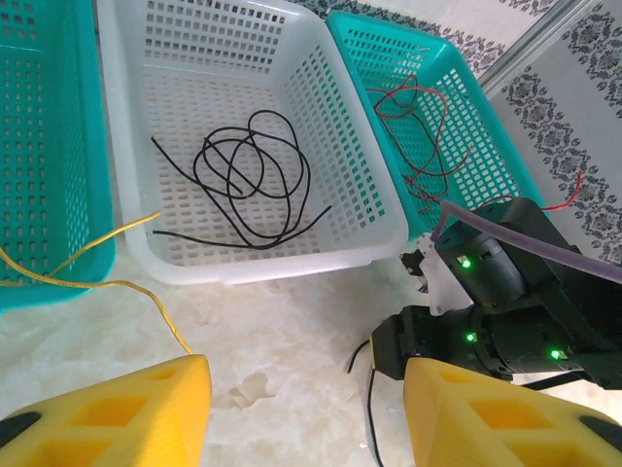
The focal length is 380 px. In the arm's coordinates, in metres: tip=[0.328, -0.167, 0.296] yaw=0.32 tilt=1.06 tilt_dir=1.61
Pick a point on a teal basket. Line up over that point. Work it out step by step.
Teal basket: at (56, 204)
Spot straight below the gripper: (153, 436)
Error right in the picture ≈ -0.125 m
Error up in the picture ≈ 0.184 m
Picture right, in the arm's axes = (cos(yaw), sin(yaw)) = (cos(0.32), sin(0.32)) = (0.949, 0.315)
Picture up, in the arm's axes = (-sin(yaw), cos(yaw)) = (-0.315, 0.949)
Move = error right × picture right + error up × picture up = -0.125 × (0.949, 0.315) + 0.184 × (-0.315, 0.949) = (-0.177, 0.135) m
New position = tip + move = (0.328, -0.167) + (-0.177, 0.135) = (0.151, -0.032) m
Length of the move = √((-0.177)² + 0.135²) = 0.223 m
Already lined up (within 0.02 m)? 0.223 ≥ 0.02, so no
